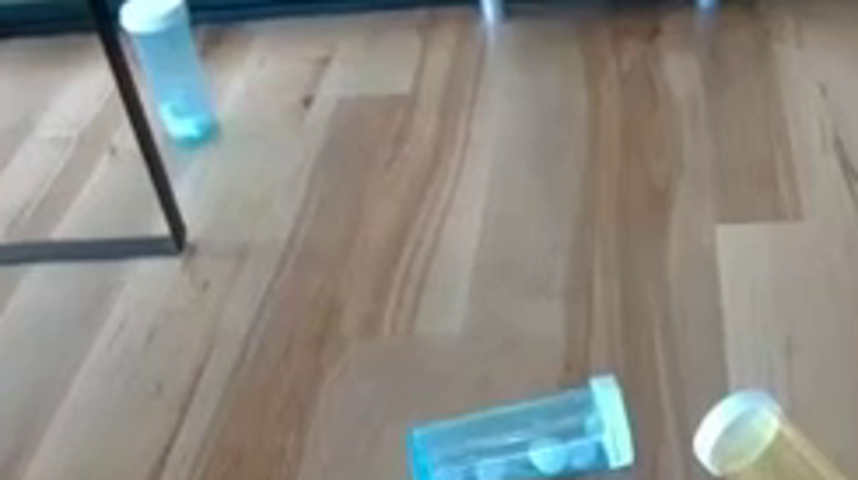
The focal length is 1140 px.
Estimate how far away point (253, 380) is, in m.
0.38
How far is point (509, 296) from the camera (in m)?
0.40
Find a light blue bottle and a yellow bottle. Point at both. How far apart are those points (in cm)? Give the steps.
Light blue bottle: pixel (520, 443), depth ≈ 32.8 cm
Yellow bottle: pixel (772, 464), depth ≈ 31.0 cm
Gap across the image ≈ 6.9 cm
Depth gap = 32.8 - 31.0 = 1.8 cm
Straight-line distance = √(gap across the image² + depth gap²) = √(6.9² + 1.8²) = 7.1 cm
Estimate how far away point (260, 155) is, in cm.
49.3
